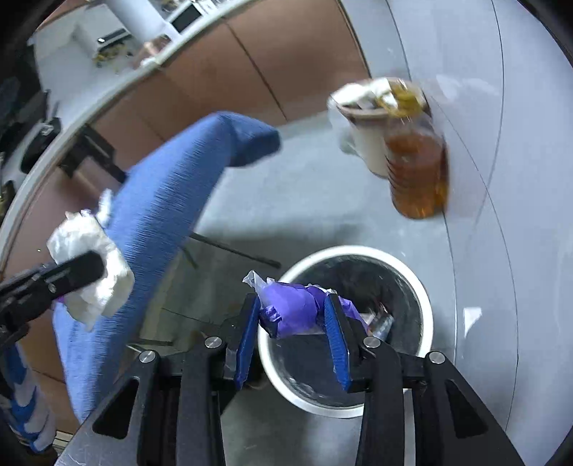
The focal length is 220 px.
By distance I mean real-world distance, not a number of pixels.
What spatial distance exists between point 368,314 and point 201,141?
16.65 inches

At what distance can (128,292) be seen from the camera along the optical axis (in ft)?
0.323

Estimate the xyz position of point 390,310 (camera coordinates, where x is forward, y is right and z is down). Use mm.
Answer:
(336, 178, 131)

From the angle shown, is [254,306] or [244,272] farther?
[244,272]

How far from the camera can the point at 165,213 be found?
0.268 meters

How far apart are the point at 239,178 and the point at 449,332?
1081 millimetres

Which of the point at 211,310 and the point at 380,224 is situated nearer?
the point at 380,224

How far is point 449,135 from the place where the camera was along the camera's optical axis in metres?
0.345

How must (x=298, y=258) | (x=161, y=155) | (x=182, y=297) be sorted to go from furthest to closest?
(x=182, y=297) > (x=298, y=258) > (x=161, y=155)

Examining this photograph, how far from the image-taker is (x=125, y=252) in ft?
0.730

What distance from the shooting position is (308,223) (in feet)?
2.421

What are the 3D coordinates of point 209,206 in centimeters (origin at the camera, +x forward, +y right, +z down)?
(109.5, -39.8, -14.1)

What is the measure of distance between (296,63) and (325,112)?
0.279 m

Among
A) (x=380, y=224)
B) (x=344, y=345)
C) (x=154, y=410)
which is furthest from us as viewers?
(x=380, y=224)

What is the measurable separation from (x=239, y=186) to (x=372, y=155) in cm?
65.2

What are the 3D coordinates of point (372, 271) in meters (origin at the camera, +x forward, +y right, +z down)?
(0.323, 0.133, 0.059)

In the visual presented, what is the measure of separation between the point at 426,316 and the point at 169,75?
4.467 feet

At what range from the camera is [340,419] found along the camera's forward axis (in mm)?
367

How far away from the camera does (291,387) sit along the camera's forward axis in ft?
0.835

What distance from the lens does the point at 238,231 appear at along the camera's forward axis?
87.4 cm

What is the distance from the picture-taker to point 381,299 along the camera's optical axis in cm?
35.9

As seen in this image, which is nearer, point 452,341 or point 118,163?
point 452,341

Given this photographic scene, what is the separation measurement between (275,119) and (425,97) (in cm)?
75.9
